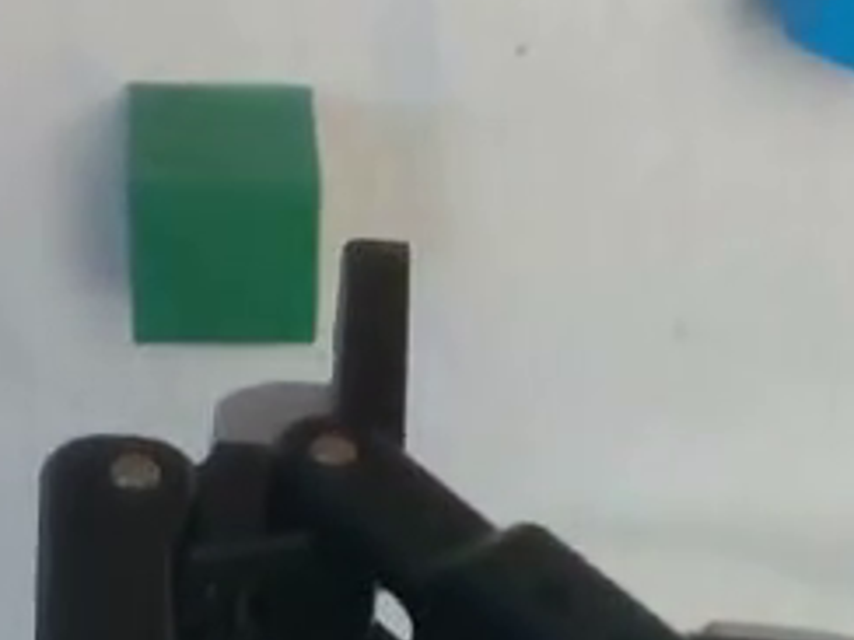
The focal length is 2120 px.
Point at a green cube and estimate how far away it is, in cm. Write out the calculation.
Pixel: (225, 166)
Edges: (224, 85), (224, 340)
Size in the image = 340 − 85 = 255 px
Actual size ≈ 6.8 cm
Depth = focal length × actual size / size in the image = 2120 × 6.8 / 255 = 56.5 cm
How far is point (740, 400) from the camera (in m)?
0.661
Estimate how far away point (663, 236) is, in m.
0.619
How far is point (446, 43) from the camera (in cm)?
57.0
